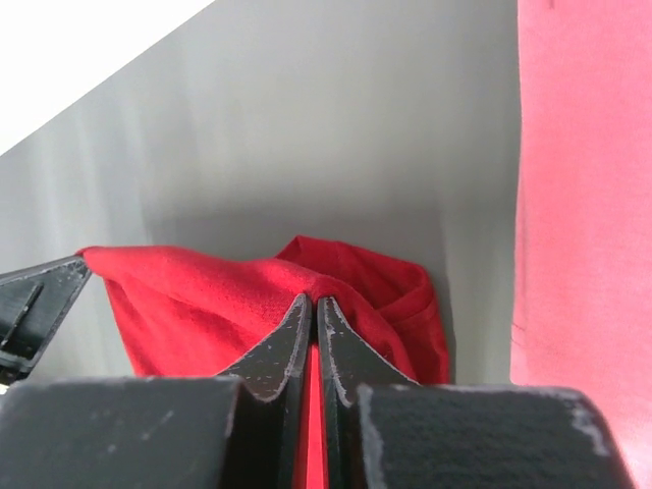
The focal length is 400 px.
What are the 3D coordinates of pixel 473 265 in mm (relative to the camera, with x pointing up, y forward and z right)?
(-8, 185, 67)

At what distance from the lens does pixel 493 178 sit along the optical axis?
0.570 ft

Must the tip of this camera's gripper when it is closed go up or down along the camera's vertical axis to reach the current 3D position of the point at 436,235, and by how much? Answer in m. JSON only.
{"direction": "up", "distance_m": 0.026}

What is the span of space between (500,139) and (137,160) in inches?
11.98

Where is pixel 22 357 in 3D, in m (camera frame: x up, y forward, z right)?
(-0.077, 0.279, -0.217)

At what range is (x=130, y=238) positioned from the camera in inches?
14.85

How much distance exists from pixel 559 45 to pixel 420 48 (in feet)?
0.289

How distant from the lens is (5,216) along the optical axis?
1.954 ft

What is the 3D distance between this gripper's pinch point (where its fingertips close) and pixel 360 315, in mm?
33

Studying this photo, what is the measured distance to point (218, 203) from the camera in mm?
290

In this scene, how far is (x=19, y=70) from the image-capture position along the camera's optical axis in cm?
31.8

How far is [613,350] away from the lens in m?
0.112

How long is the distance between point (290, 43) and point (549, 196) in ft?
0.576

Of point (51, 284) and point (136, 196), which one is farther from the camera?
point (136, 196)

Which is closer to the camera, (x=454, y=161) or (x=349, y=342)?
(x=349, y=342)

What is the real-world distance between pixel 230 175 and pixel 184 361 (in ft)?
0.413

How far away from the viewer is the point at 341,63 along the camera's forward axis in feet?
0.692

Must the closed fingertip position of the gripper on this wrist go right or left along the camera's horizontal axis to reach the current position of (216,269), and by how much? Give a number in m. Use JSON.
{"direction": "left", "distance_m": 0.051}

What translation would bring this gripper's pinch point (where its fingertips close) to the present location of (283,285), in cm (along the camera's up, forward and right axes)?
(0.4, 2.5, -1.6)

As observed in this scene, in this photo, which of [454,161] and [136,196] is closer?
[454,161]

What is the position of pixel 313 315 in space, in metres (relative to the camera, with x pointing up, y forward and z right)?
(-0.024, 0.144, -0.005)

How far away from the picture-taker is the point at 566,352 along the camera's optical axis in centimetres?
12.0

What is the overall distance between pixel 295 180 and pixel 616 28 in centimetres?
17.0

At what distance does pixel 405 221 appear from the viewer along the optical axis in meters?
0.202

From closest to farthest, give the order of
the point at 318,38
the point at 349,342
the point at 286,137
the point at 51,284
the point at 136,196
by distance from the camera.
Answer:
the point at 349,342 < the point at 318,38 < the point at 286,137 < the point at 51,284 < the point at 136,196

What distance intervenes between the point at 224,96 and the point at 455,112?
0.532 feet

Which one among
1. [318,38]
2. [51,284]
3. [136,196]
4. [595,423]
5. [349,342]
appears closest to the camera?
[595,423]
